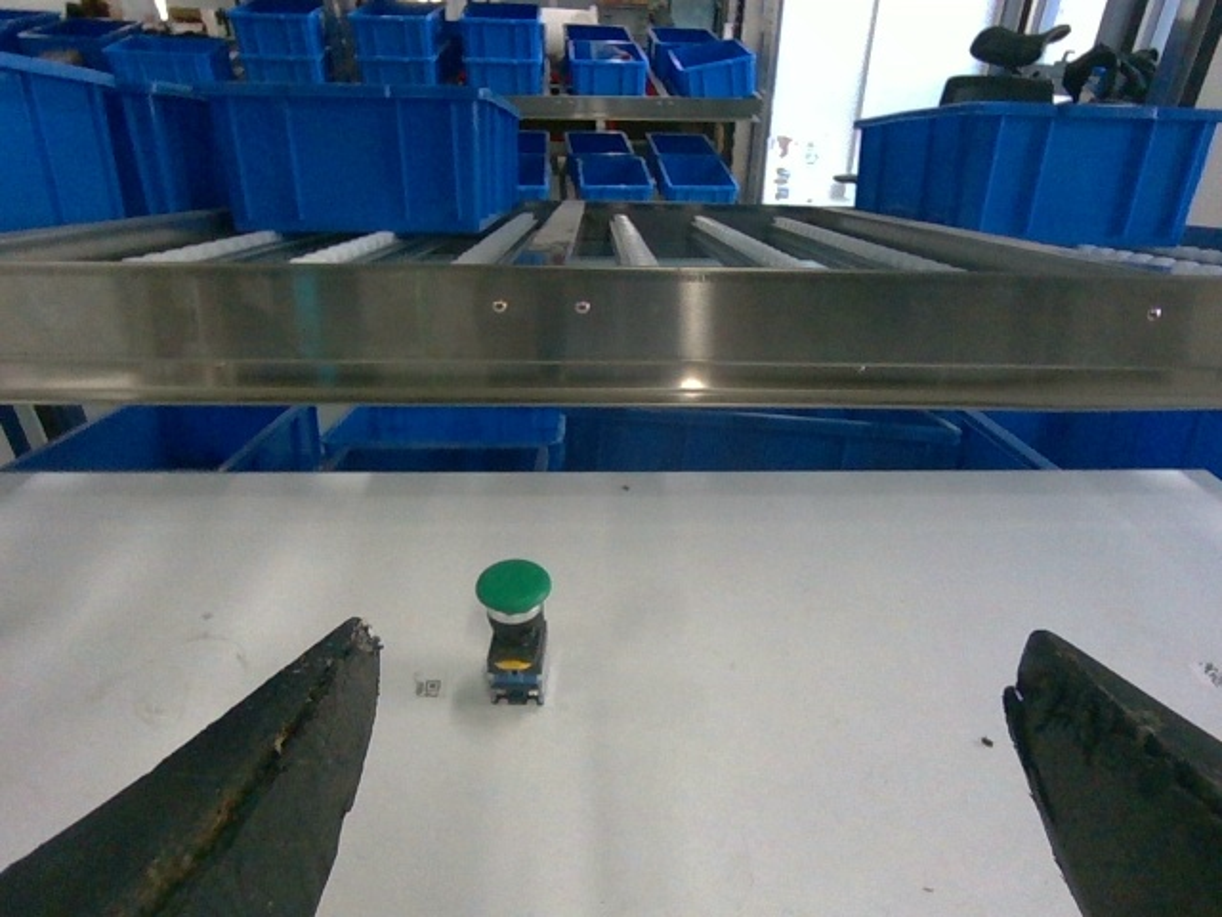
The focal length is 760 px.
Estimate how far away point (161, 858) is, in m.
0.06
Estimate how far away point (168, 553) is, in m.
0.52
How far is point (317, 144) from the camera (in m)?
0.92
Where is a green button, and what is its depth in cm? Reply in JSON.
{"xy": [510, 587], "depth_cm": 38.1}
